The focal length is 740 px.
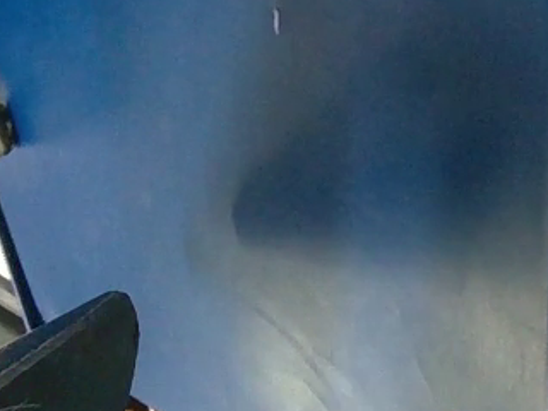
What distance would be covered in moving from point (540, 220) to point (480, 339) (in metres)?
0.025

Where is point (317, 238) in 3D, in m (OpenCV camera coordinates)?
(0.008, 0.006, 0.129)

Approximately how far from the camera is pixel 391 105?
10.5 centimetres

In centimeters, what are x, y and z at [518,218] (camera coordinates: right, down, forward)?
(3.3, 0.2, 9.7)

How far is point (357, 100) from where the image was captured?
0.109 meters

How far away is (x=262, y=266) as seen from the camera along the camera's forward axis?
0.144 m

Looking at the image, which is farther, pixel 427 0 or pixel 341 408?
pixel 341 408

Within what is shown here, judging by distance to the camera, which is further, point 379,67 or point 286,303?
point 286,303

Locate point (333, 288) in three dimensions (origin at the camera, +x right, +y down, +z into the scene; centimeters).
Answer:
(1.1, 1.5, 13.1)

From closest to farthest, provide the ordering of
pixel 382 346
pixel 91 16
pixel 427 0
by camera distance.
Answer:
1. pixel 427 0
2. pixel 382 346
3. pixel 91 16

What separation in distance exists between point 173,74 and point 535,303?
3.07 inches

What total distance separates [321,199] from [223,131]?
0.024 meters

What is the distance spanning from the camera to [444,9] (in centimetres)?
9.2

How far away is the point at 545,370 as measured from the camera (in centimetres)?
10.4

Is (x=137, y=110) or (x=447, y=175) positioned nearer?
(x=447, y=175)

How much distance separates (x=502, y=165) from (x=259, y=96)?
46 millimetres

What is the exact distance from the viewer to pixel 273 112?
12.4cm

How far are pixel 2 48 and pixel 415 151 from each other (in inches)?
4.89

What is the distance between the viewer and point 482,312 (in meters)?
0.108

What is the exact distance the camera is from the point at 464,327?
0.112 meters

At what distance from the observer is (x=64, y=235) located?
0.669ft

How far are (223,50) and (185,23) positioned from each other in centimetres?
1.0

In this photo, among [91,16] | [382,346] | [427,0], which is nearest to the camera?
[427,0]
